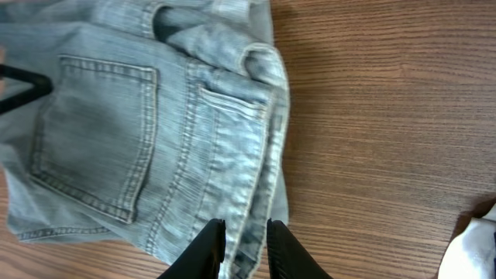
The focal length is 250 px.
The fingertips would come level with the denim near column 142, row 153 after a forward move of 0.14 meters.
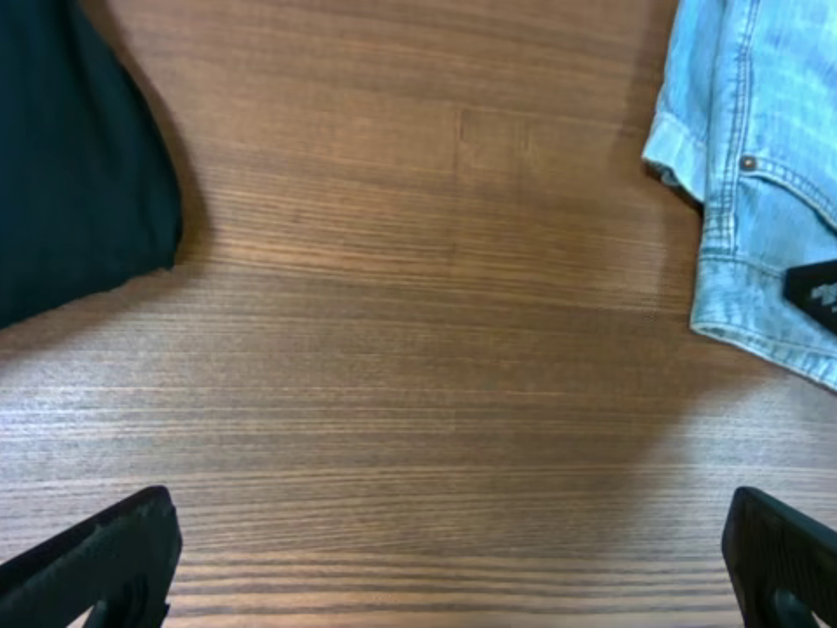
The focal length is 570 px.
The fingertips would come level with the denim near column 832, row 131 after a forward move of 0.29 meters.
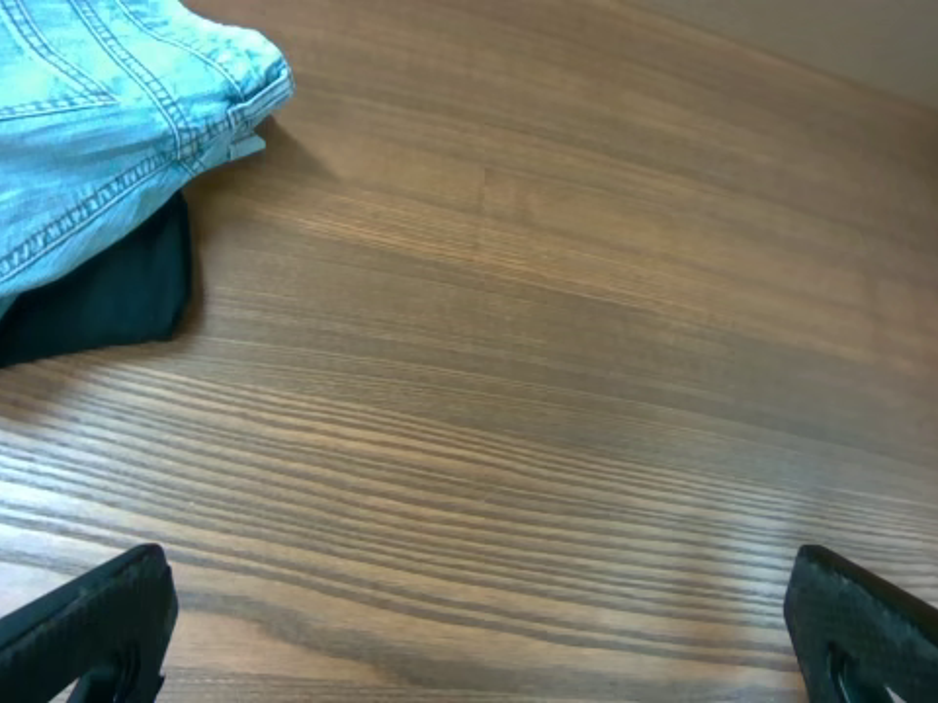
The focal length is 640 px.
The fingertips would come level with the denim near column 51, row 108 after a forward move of 0.27 meters.
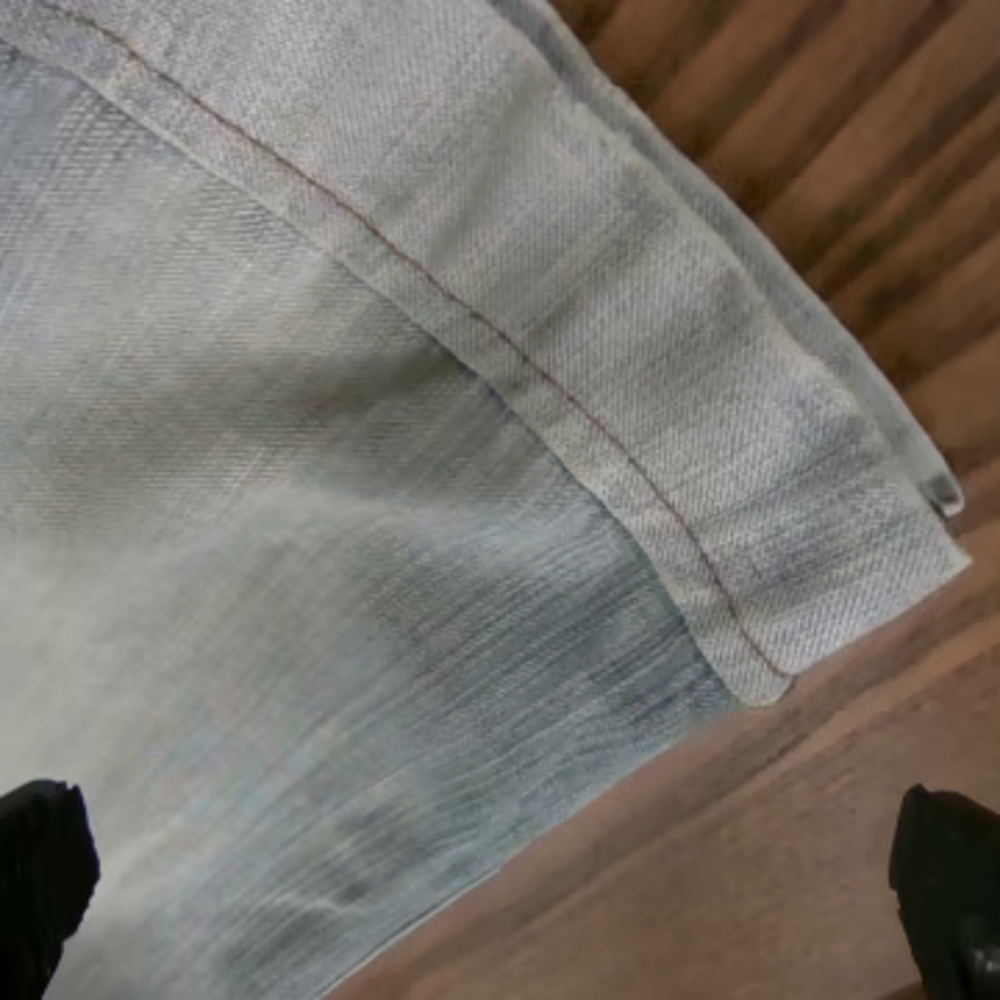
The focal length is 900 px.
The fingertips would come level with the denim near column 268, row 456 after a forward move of 0.05 meters.
